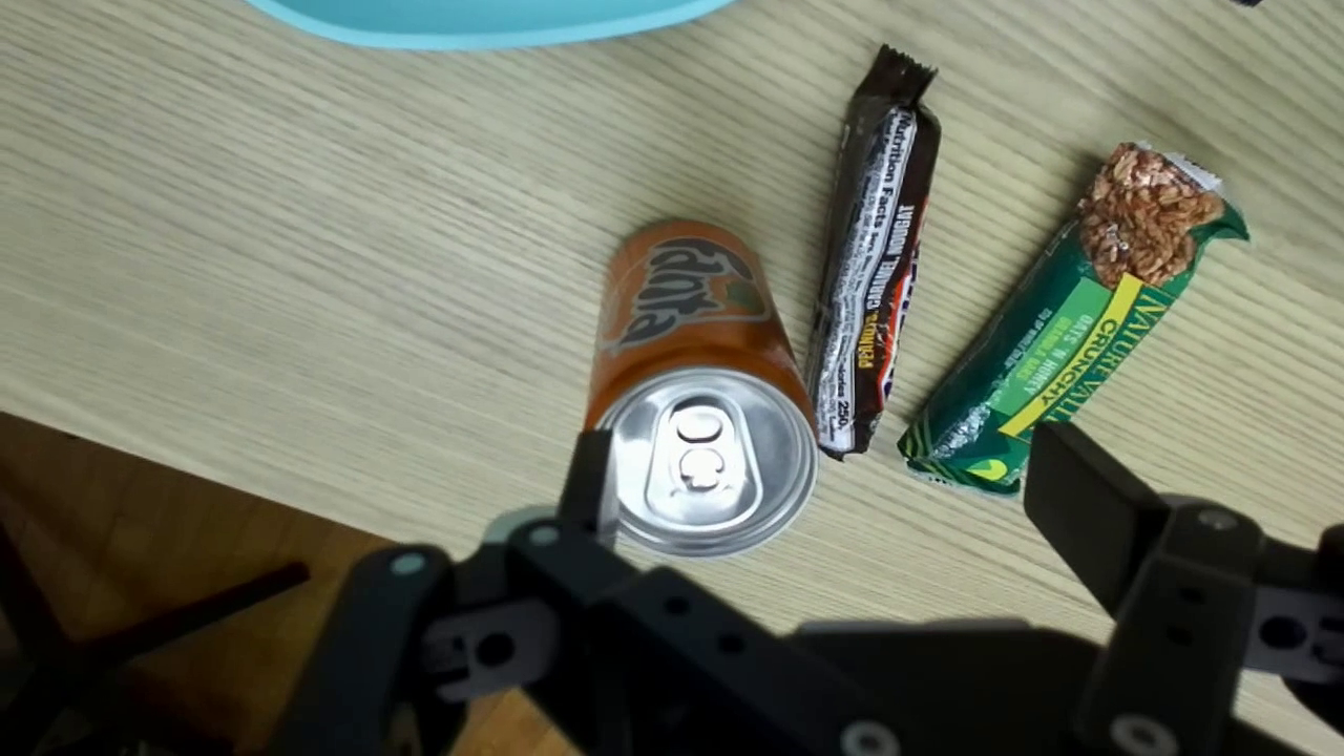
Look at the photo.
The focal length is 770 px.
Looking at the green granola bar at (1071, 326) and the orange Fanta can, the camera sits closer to the orange Fanta can.
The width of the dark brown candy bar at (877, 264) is 3 cm.
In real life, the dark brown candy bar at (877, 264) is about 13 cm long.
